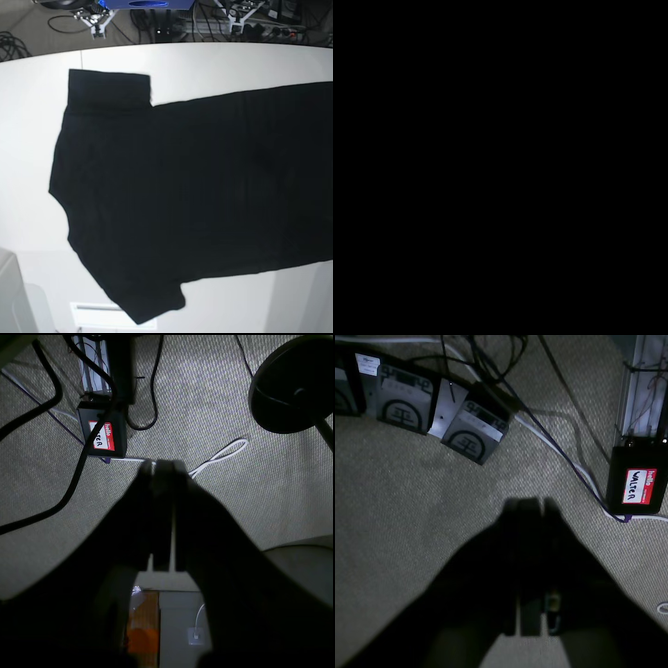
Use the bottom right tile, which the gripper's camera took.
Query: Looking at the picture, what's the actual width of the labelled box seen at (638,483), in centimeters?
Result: About 8.9 cm across.
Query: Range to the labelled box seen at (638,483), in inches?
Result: It's roughly 19.4 in from the lens.
